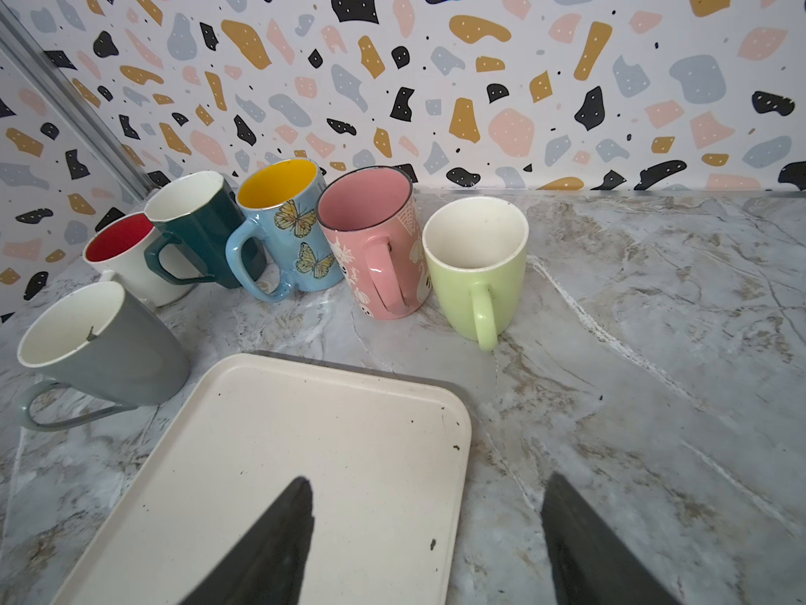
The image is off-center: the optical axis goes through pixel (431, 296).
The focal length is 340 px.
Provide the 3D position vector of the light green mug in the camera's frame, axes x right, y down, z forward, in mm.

(44, -55, 300)

